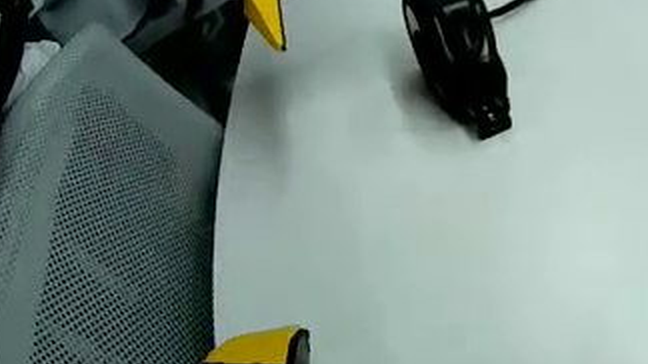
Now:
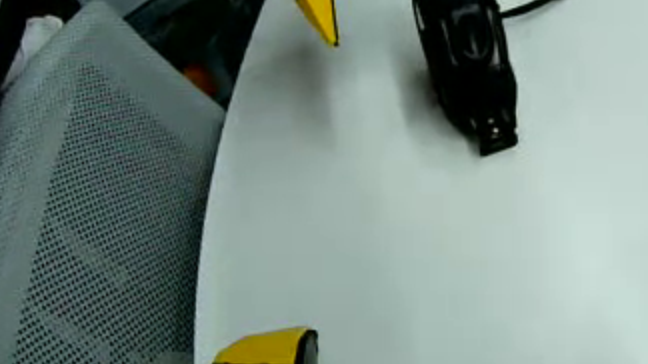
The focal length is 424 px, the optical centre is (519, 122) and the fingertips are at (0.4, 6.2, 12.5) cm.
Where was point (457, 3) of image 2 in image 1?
[447, 0]
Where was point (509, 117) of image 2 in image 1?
[502, 101]
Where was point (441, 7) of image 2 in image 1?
[432, 5]
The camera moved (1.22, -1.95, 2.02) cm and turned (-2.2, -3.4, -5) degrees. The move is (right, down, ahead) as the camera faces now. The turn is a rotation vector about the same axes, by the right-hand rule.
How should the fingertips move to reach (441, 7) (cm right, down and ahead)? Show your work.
Same point in image 1: (432, 5)
Lens distortion: small
With the camera's turn undone = (432, 5) rotated by (2.2, 3.4, 5) degrees = (468, -18)
Parallax in x = 468 − 441 = 27 px
Pixels from centre = 468 − 519 = -51 px
Depth = (focal length × move right − pixels from centre × move ahead) ÷ parallax = (424 × 1.22 − (-51) × 2.02) ÷ 27 = (517.28 − (-103.02)) ÷ 27 = 620.3 ÷ 27 = 23.0 cm
Right of the camera ≈ -4.4 cm
Down from the camera ≈ -6.5 cm
From the fingertips = (right, down, depth) − fingertips = (-4.4, -6.5, 23.0) − (0.4, 6.2, 12.5) = (-4.8, -12.7, 10.5) cm
Between the fingers? no
